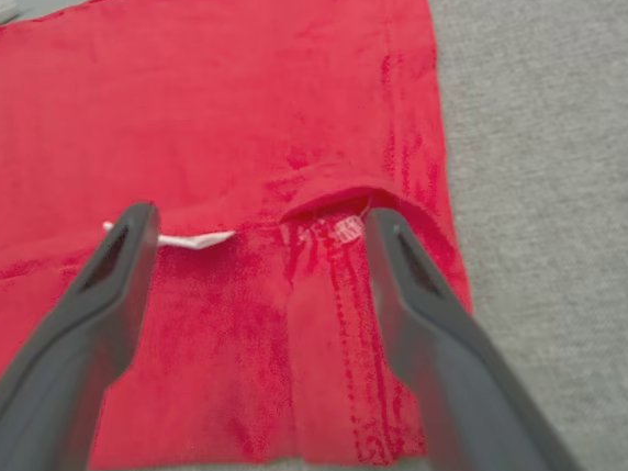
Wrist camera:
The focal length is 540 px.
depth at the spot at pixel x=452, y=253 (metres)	0.14
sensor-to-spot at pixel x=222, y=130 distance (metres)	0.19
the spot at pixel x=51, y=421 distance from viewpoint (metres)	0.06
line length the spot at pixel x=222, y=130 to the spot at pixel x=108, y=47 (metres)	0.10
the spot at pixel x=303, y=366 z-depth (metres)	0.13
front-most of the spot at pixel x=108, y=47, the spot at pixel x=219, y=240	spot at pixel x=219, y=240
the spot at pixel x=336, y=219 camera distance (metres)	0.15
